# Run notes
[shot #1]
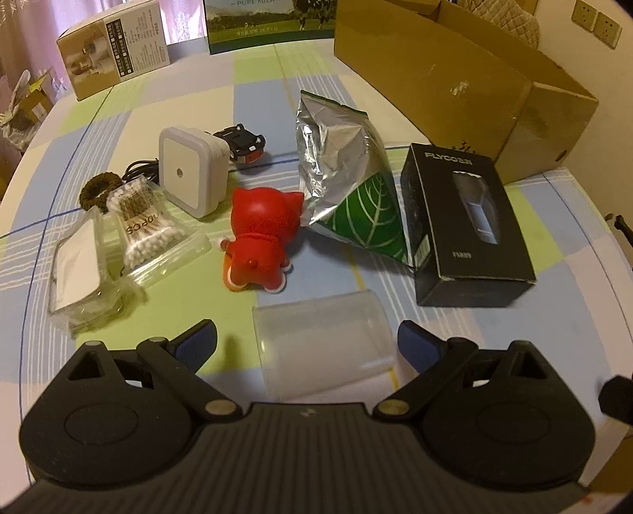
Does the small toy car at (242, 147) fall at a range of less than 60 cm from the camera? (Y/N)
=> Y
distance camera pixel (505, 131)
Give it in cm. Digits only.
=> 19.1
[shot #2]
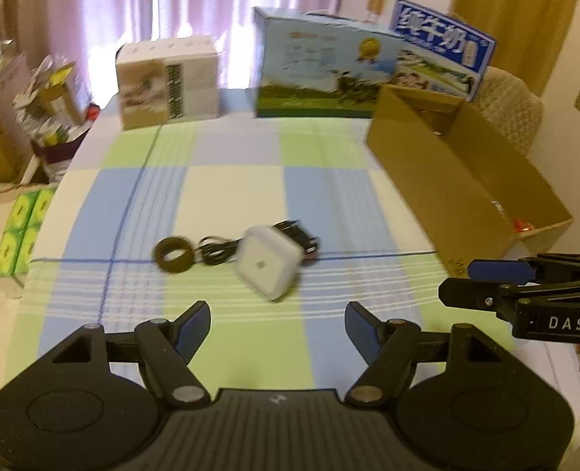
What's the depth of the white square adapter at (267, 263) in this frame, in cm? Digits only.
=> 30.5
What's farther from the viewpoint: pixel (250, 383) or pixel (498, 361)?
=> pixel (250, 383)
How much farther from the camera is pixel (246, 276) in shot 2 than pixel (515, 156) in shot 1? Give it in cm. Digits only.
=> 10.5
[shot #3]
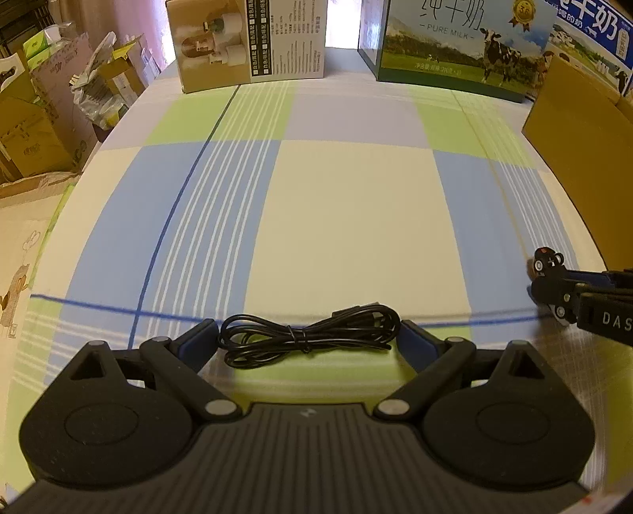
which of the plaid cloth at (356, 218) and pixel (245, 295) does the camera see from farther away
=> plaid cloth at (356, 218)
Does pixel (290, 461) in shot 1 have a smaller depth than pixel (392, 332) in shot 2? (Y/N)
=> Y
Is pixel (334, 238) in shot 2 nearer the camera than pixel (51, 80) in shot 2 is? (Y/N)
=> Y
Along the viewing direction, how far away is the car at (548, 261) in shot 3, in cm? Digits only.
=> 16.9
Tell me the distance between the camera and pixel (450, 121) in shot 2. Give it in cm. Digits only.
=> 54.5
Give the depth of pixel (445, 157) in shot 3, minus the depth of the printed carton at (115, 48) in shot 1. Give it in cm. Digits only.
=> -5.5
